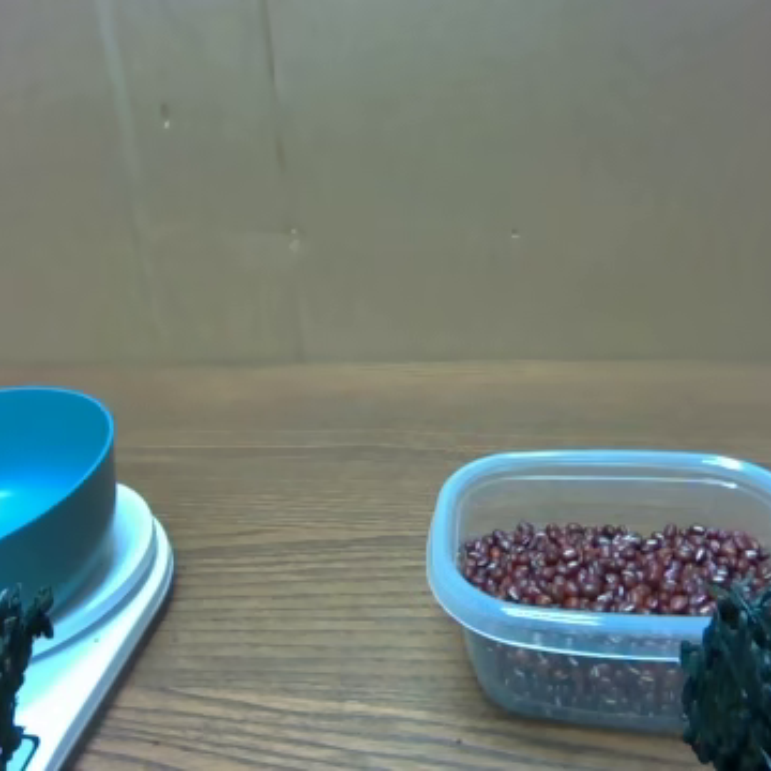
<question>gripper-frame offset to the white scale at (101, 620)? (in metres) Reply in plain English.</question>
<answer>It's 0.127 m to the left, 0.167 m down and 0.178 m forward.</answer>
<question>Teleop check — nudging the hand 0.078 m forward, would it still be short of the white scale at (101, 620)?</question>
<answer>Yes.</answer>
